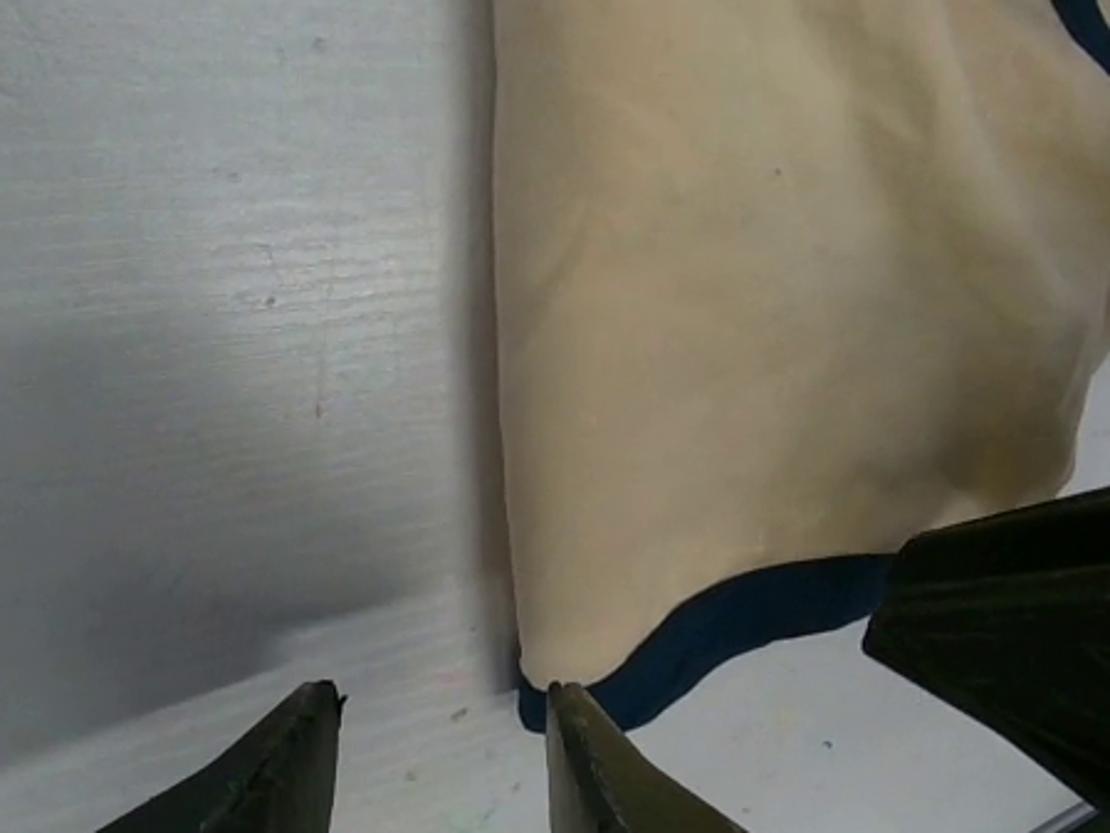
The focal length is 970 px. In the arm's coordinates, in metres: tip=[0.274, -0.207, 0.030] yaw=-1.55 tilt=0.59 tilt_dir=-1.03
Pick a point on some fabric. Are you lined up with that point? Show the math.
Fabric: at (841, 196)
Going straight down, the gripper lands at: (380, 616)
Offset right in the picture: about 0.085 m
Offset up in the picture: about 0.062 m
Picture right, in the arm's axes = (cos(yaw), sin(yaw)) = (cos(-1.55), sin(-1.55)) = (0.021, -1.000)
Picture up, in the arm's axes = (-sin(yaw), cos(yaw)) = (1.000, 0.021)
Move = offset right * picture right + offset up * picture up = 0.085 * (0.021, -1.000) + 0.062 * (1.000, 0.021) = (0.064, -0.084) m
Goal = tip + move = (0.274, -0.207) + (0.064, -0.084) = (0.338, -0.291) m
Distance to move = sqrt(0.064^2 + (-0.084)^2) = 0.106 m
Lined up (within 0.02 m)? 0.106 >= 0.02, so no
